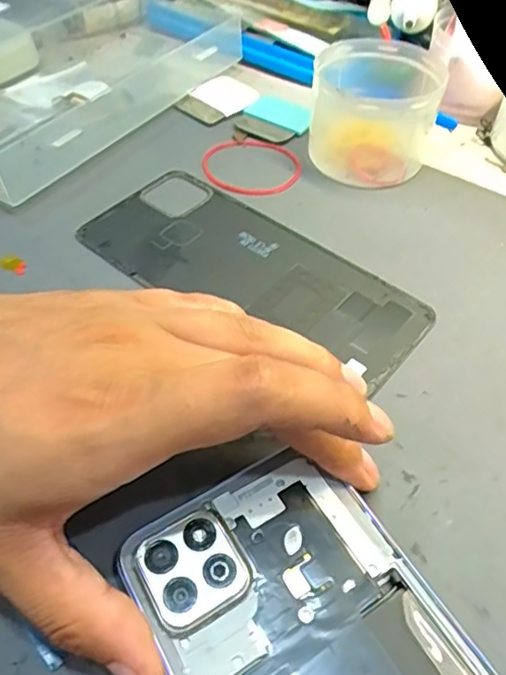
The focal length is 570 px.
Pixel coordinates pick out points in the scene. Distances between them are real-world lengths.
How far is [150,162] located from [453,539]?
236 millimetres

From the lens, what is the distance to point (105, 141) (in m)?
0.31

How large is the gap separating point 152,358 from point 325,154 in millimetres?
198

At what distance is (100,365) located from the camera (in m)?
0.15

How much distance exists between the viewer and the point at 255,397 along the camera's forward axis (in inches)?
5.55

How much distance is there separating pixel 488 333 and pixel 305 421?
12.5cm

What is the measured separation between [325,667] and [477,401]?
0.363 ft

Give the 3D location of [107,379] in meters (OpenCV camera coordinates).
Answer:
(-0.037, 0.011, 0.144)

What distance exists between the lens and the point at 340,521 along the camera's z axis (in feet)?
0.58

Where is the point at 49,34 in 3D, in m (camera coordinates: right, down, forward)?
(-0.140, -0.209, 0.392)

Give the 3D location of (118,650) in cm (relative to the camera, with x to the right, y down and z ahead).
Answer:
(-3.4, 7.8, 14.4)

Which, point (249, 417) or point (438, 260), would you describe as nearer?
point (249, 417)

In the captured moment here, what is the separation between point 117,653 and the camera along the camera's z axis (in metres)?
0.14

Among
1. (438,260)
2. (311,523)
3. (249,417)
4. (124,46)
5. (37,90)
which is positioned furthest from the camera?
(124,46)

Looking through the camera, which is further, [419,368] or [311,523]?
[419,368]

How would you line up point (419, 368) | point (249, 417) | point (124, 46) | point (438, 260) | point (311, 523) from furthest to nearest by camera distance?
point (124, 46)
point (438, 260)
point (419, 368)
point (311, 523)
point (249, 417)

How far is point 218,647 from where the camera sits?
6.06 inches

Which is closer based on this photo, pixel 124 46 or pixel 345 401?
pixel 345 401

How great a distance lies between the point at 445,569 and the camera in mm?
176

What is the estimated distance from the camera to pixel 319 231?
0.893ft

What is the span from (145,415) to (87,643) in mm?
59

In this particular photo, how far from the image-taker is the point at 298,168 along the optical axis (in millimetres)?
306

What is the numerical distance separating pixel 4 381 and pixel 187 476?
0.07 meters
